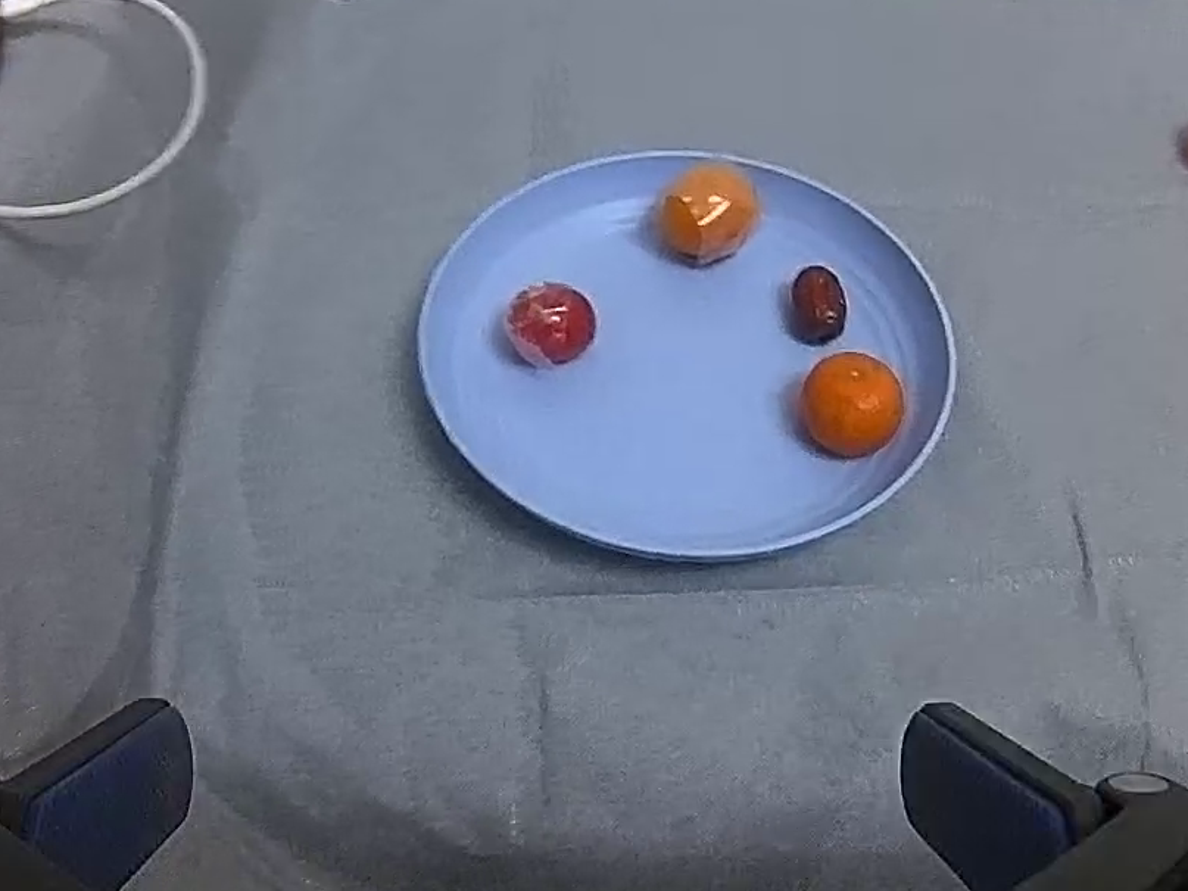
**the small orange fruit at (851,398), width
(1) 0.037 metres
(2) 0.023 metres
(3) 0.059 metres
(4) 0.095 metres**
(1) 0.037 metres

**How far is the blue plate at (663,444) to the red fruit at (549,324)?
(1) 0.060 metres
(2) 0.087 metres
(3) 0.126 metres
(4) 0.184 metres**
(1) 0.060 metres

